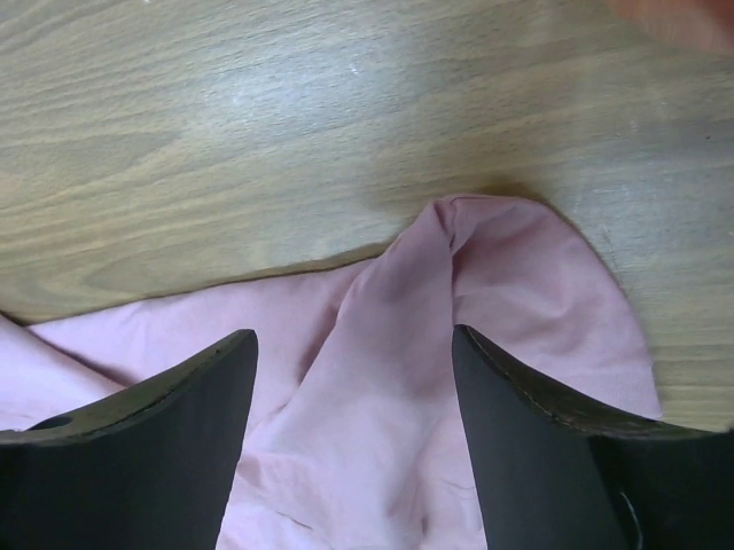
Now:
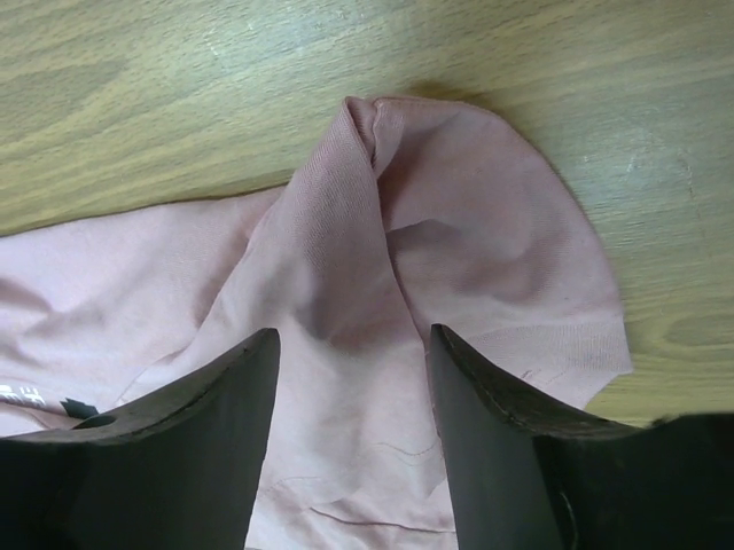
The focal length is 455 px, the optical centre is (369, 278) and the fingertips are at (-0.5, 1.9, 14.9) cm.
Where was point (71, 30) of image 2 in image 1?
[140, 107]
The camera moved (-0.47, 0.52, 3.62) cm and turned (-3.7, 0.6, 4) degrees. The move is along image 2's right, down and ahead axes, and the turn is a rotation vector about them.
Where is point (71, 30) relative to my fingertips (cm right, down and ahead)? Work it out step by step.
In image 1: (140, 107)
Lens distortion: small
With the camera's turn undone = (140, 107) rotated by (3.7, -0.6, -4) degrees = (115, 89)
Parallax in y = 89 - 30 = 59 px
Pixels from centre = 89 - 278 = -189 px
Depth = (focal length × move down - pixels from centre × move ahead) / parallax = (455 × 0.52 - (-189) × 3.62) / 59 = (236.6 - (-684.18)) / 59 = 920.78 / 59 = 15.6 cm
Right of the camera ≈ -10.4 cm
Down from the camera ≈ -8.6 cm
Offset = (right, down, depth) - fingertips = (-10.4, -8.6, 15.6) - (-0.5, 1.9, 14.9) = (-9.9, -10.5, 0.7) cm
Between the fingers? no
